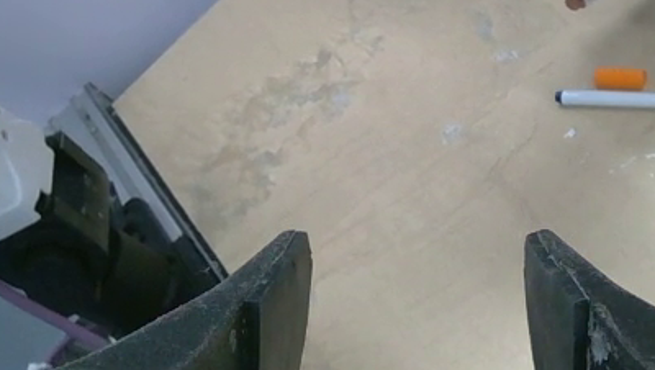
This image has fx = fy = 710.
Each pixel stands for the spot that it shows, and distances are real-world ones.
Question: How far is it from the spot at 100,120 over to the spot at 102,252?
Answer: around 28.9 cm

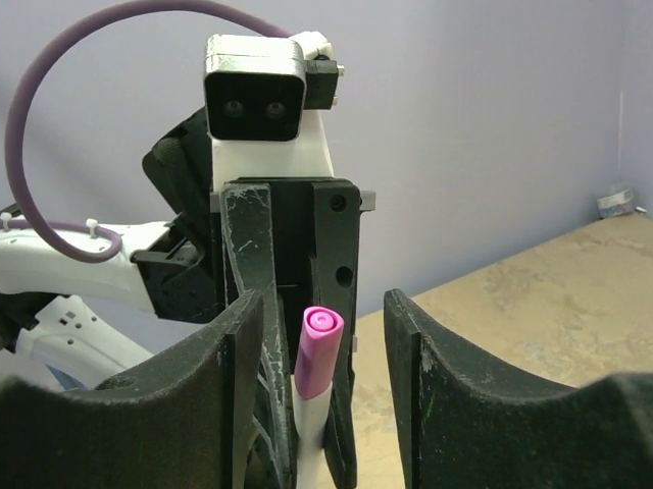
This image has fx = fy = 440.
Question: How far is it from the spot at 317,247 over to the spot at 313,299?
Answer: around 2.2 cm

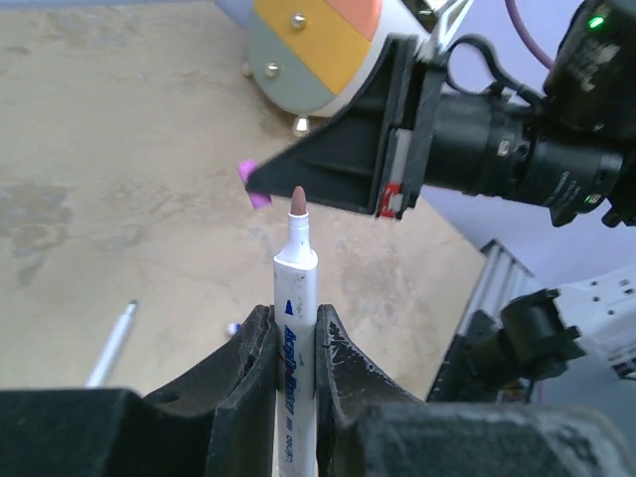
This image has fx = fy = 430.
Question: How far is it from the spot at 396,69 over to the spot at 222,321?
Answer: around 29.8 cm

